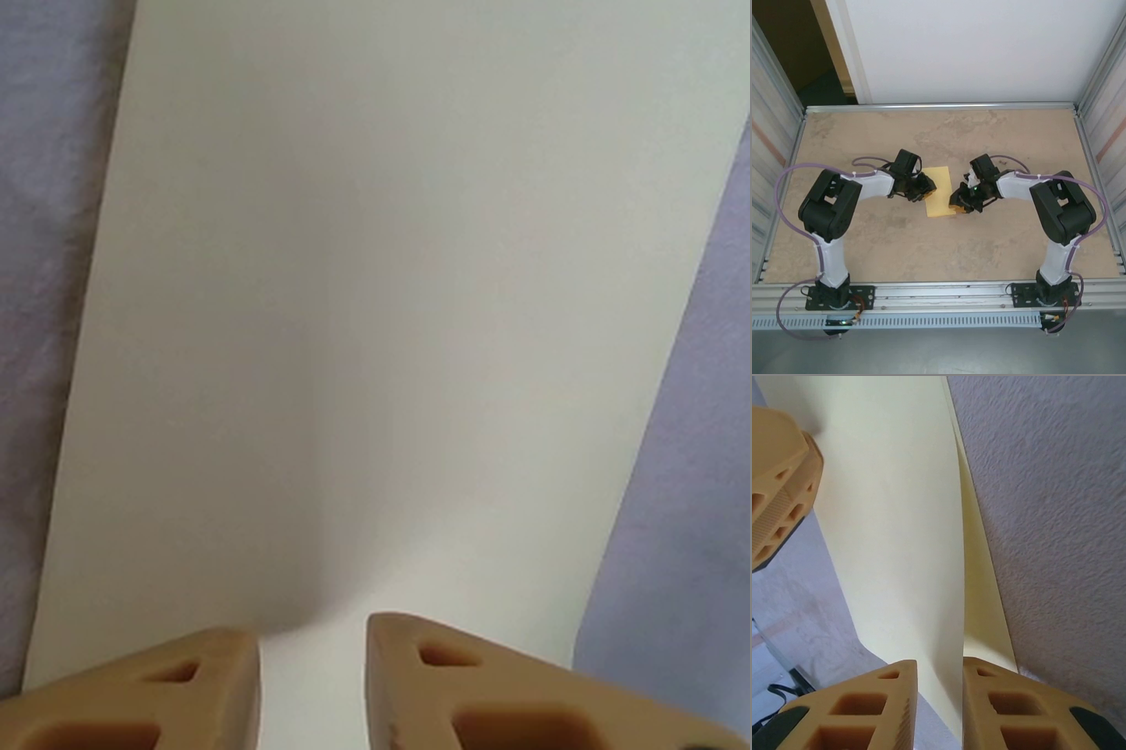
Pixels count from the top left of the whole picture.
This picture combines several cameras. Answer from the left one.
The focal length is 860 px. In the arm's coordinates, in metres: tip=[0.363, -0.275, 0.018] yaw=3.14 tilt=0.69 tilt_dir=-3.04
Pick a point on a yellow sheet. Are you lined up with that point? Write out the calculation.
Yellow sheet: at (433, 215)
Spot straight below the gripper: (284, 641)
Error right in the picture ≈ 0.019 m
Error up in the picture ≈ 0.045 m
Picture right, in the arm's axes = (cos(yaw), sin(yaw)) = (cos(3.14), sin(3.14)) = (-1.000, 0.002)
Picture up, in the arm's axes = (-sin(yaw), cos(yaw)) = (-0.002, -1.000)
Move = error right * picture right + error up * picture up = 0.019 * (-1.000, 0.002) + 0.045 * (-0.002, -1.000) = (-0.019, -0.045) m
Target = tip + move = (0.363, -0.275) + (-0.019, -0.045) = (0.344, -0.320) m
Distance to move = sqrt((-0.019)^2 + (-0.045)^2) = 0.049 m
Lined up (within 0.02 m)? 0.049 >= 0.02, so no
